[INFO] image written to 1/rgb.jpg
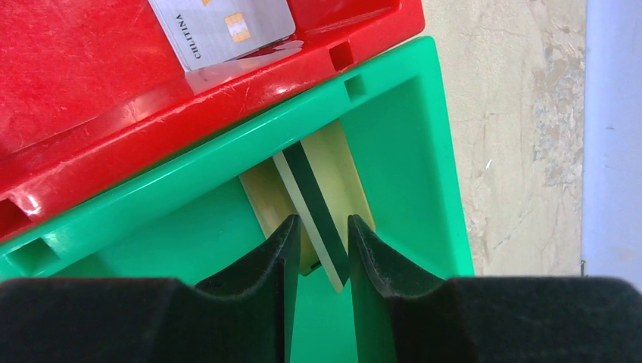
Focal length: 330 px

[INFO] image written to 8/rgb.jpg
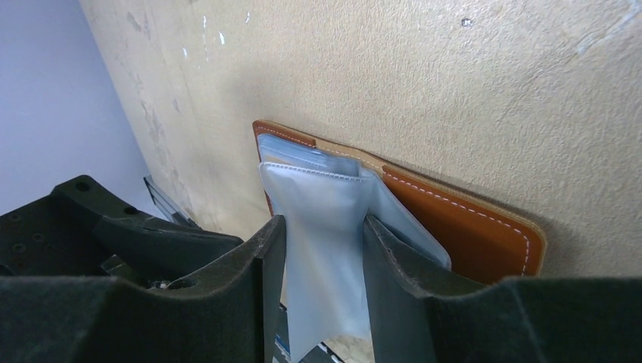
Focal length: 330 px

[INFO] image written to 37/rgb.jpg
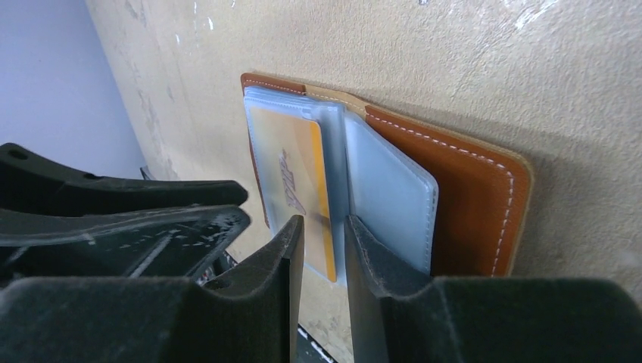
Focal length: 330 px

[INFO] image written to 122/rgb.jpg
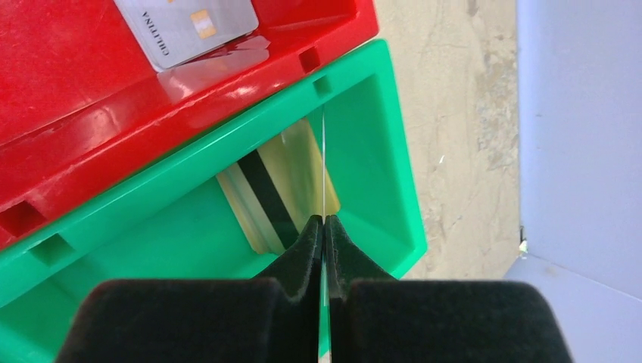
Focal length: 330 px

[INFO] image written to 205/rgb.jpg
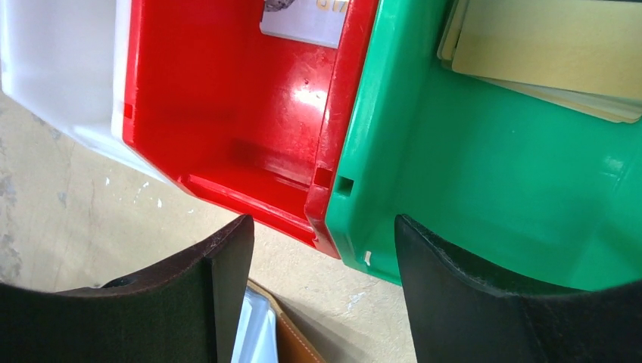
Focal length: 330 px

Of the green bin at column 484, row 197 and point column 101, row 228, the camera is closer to the green bin at column 484, row 197.
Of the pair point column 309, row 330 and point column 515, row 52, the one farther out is point column 309, row 330.
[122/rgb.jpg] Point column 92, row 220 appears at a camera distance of 8.1 centimetres.
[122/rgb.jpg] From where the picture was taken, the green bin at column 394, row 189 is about 15.9 centimetres away.
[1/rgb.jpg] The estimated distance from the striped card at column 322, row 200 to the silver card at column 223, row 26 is 9.1 centimetres.
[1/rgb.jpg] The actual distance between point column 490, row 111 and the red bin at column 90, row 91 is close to 25.3 centimetres.
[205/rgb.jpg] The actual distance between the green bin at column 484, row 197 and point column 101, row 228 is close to 35.1 centimetres.
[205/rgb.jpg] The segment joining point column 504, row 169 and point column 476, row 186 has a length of 1.6 centimetres.
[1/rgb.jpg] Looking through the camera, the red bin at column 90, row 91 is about 12.6 centimetres away.
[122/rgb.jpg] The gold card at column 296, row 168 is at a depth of 19.7 centimetres.
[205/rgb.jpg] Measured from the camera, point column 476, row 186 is 17.7 centimetres away.
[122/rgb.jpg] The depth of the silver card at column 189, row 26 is 14.5 centimetres.
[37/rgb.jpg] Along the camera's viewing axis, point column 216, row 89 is 22.9 centimetres out.
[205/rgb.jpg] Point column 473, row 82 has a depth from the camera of 16.9 centimetres.
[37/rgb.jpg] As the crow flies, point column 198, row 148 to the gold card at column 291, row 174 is 19.2 centimetres.
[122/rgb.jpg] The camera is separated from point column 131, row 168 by 8.5 centimetres.
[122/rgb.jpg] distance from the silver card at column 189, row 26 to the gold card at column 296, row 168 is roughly 9.1 centimetres
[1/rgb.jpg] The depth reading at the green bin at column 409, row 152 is 13.3 centimetres.
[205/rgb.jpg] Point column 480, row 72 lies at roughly 15.8 centimetres from the camera.
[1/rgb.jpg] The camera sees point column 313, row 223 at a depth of 16.4 centimetres.
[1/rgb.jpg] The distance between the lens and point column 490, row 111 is 25.2 centimetres.
